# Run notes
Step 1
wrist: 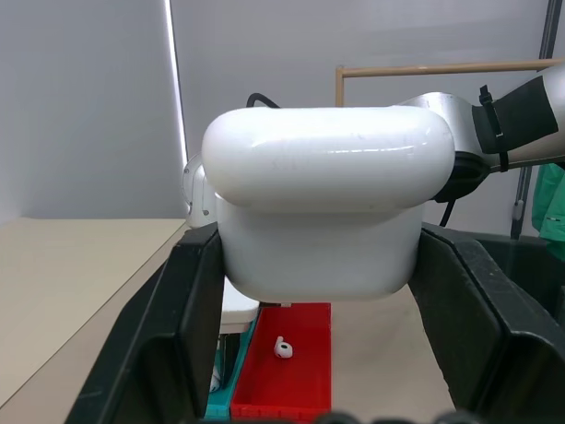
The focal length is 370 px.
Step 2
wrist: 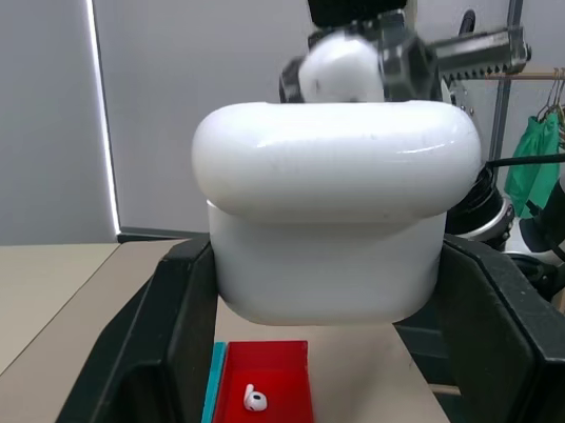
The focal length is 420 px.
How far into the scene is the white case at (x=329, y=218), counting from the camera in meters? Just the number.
0.077
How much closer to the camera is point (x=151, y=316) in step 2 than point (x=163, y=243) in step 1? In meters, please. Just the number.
0.533
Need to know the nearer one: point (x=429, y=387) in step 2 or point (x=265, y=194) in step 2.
point (x=265, y=194) in step 2
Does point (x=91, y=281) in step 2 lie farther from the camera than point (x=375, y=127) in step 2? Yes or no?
yes
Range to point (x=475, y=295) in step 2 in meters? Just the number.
0.074
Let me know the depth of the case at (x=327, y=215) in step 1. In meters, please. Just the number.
0.084
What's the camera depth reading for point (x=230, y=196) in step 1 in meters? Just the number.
0.076
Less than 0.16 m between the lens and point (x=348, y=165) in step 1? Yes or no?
yes
